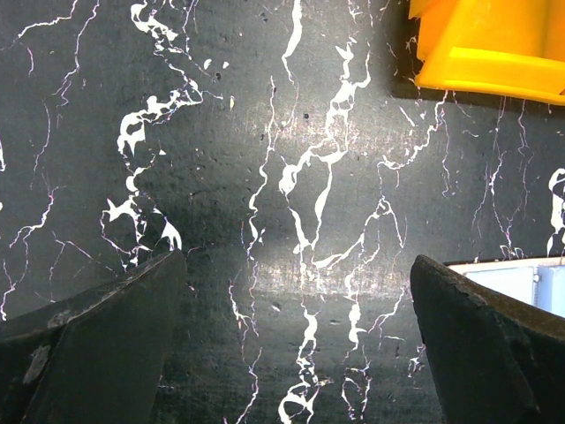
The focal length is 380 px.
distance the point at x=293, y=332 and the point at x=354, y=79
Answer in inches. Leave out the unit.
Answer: 7.3
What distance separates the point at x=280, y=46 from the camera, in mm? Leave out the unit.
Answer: 256
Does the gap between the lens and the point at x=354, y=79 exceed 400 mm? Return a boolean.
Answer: False
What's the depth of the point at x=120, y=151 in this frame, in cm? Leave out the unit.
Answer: 25.1
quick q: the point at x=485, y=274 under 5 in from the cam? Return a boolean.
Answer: False
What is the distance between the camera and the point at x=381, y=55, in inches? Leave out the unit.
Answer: 10.4
